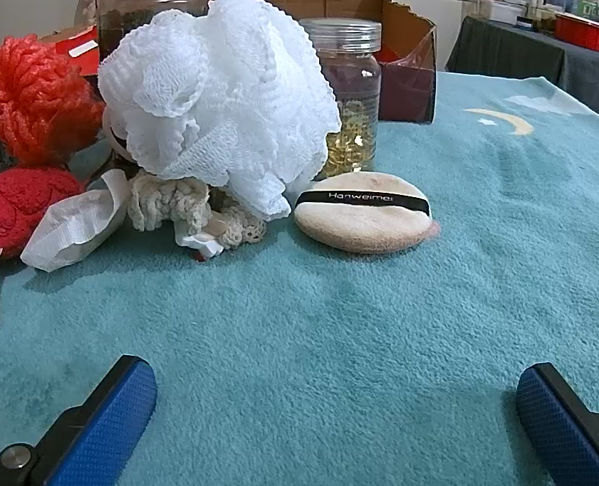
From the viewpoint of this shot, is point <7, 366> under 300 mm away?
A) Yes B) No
A
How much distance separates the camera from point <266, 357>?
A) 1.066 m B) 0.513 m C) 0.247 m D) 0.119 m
D
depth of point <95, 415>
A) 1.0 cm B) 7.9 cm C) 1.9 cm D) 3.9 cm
B
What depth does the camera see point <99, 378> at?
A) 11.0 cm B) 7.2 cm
A
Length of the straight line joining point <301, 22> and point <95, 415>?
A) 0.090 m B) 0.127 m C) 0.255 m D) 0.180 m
D
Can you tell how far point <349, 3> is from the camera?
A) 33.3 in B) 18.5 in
B
